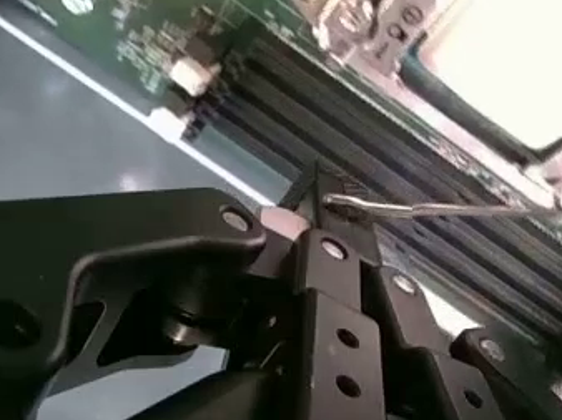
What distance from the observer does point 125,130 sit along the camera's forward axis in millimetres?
194

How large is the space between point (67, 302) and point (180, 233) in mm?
26

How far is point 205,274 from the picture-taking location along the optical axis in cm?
10.7

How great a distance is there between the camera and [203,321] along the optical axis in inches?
4.20

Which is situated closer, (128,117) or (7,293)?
(7,293)

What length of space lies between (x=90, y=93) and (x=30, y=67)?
0.018 meters

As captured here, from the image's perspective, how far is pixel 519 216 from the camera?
0.178 m

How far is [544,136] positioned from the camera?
0.150 m

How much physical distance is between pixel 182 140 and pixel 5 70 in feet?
0.171

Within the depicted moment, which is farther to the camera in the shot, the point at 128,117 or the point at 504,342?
the point at 128,117

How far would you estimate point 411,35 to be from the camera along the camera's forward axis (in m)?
0.145

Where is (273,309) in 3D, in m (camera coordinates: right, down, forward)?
(-0.001, 0.016, 0.108)

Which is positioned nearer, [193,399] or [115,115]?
[193,399]

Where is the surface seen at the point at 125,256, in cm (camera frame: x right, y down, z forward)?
(-2.1, 0.6, 9.0)

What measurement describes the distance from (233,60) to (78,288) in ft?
0.310

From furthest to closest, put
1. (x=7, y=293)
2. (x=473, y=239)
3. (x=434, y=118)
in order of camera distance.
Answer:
(x=473, y=239), (x=434, y=118), (x=7, y=293)

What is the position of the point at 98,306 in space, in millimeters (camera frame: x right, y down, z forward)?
(-26, 14, 93)

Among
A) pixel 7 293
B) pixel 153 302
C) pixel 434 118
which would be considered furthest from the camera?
pixel 434 118

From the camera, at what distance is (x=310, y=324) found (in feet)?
0.293

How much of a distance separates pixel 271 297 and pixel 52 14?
0.127 m

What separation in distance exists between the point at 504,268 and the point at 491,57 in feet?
0.249

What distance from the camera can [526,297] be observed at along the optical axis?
7.80 inches

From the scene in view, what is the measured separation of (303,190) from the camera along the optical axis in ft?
0.485
